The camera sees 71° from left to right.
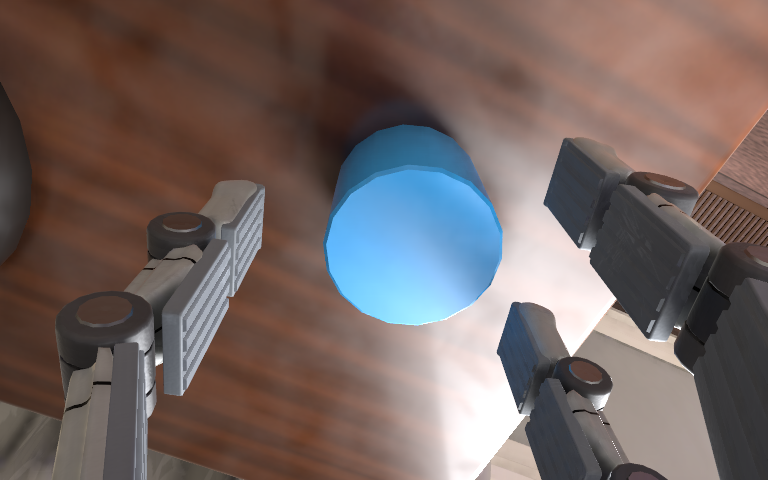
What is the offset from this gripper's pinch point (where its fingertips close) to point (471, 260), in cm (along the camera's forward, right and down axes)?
(0.6, 2.1, 0.0)

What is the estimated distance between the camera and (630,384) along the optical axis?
34.14 inches

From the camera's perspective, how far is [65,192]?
19.1cm

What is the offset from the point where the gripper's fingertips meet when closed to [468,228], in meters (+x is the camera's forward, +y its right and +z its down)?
(0.002, 0.019, -0.009)

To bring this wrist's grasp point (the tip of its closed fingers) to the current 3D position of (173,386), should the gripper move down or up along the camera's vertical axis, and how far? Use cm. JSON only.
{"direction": "down", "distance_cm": 2.2}

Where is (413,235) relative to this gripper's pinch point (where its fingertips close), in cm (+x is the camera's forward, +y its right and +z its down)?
(0.3, 0.4, -0.7)

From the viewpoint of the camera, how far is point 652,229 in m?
0.100

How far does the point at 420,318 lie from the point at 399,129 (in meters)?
0.061

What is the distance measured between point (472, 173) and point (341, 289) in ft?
0.168

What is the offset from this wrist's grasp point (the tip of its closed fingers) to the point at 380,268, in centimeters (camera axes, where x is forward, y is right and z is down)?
(0.7, -0.5, 0.2)

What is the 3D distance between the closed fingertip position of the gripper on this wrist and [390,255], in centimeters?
0.6

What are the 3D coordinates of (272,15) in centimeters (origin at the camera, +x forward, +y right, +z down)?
(16.5, -3.4, -6.9)

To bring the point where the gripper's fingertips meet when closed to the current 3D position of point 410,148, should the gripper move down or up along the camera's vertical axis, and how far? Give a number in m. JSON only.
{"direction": "up", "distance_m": 0.032}

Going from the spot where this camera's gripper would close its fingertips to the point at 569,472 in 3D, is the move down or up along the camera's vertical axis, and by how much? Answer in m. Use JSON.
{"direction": "down", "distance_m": 0.046}

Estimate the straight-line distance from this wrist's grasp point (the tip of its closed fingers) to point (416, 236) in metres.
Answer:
0.009

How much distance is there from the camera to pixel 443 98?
176 millimetres

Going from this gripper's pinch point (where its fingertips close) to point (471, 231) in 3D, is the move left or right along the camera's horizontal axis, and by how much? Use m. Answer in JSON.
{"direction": "right", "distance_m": 0.020}

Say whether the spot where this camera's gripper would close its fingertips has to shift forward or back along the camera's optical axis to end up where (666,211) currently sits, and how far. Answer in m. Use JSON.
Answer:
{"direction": "back", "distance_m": 0.043}

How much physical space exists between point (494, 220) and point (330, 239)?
45mm

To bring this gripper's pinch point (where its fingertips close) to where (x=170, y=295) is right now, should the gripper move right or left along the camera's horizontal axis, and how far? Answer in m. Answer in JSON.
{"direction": "left", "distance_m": 0.046}
